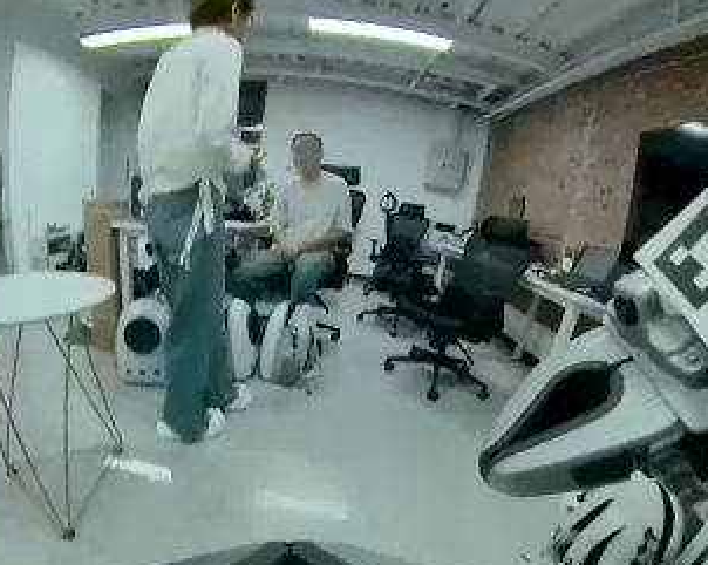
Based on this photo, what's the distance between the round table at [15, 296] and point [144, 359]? 2.9 ft
